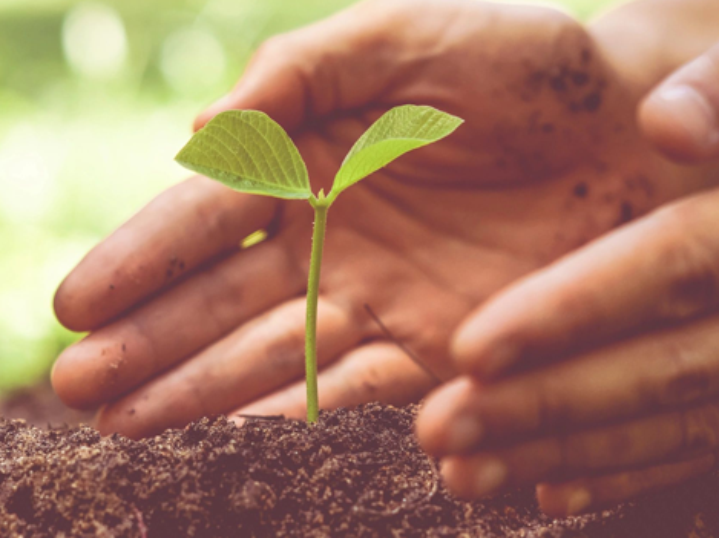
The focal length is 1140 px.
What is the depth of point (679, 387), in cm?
28.2
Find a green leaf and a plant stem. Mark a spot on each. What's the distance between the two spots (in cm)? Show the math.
Green leaf: at (247, 155), depth ~ 30.3 cm
Plant stem: at (313, 308), depth ~ 31.1 cm
Offset in the image plane ~ 4.5 cm
Depth offset = 31.1 - 30.3 = 0.8 cm
Straight-line distance = sqrt(offset in the image plane**2 + depth offset**2) = sqrt(4.5**2 + 0.8**2) = 4.6 cm
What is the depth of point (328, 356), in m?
0.393
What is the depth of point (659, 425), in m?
0.286
